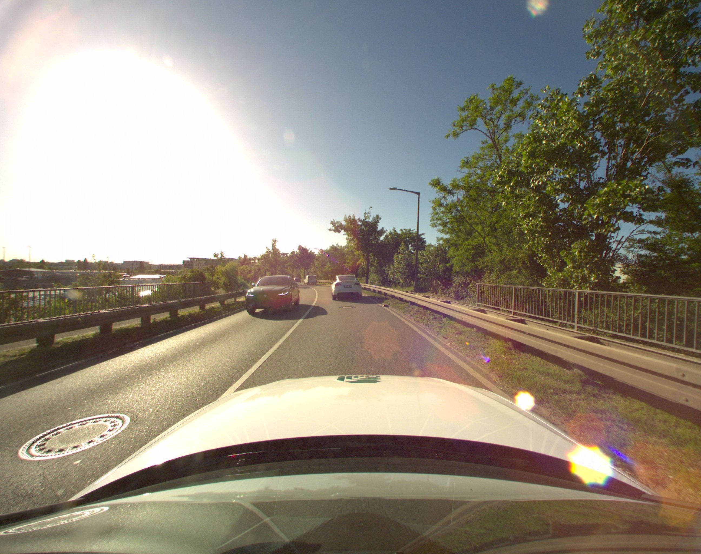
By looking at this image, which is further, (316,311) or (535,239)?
(316,311)

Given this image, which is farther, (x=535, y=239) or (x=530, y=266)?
(x=530, y=266)

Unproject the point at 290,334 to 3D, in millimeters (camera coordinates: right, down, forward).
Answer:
(-1759, 1560, 7055)

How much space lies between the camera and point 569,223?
23.3 ft

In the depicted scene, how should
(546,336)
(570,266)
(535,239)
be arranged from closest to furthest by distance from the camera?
(546,336) < (570,266) < (535,239)

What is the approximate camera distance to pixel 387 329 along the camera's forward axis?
7.37 meters

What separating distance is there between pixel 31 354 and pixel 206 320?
4972 millimetres

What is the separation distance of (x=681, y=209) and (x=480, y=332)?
1214 centimetres

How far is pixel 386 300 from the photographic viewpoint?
14668 millimetres

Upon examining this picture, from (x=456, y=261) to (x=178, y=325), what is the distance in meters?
13.5

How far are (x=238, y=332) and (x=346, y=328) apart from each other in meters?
3.09

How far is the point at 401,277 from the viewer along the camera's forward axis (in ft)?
109

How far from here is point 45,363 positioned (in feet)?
15.4

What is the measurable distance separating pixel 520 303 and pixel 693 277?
7.22 m

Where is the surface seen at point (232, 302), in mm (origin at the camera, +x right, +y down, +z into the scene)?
(-6531, 1430, 13918)

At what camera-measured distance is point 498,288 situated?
32.8 ft

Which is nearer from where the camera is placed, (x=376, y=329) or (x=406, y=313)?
(x=376, y=329)

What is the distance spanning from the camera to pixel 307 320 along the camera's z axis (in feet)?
29.9

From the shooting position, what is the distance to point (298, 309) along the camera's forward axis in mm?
12406

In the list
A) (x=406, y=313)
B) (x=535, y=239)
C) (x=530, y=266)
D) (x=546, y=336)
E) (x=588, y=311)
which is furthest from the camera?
(x=530, y=266)

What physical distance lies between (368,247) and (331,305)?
1531 centimetres

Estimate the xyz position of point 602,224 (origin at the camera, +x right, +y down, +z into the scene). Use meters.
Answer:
(5.86, -1.19, 6.23)

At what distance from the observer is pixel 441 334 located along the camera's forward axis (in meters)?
6.21
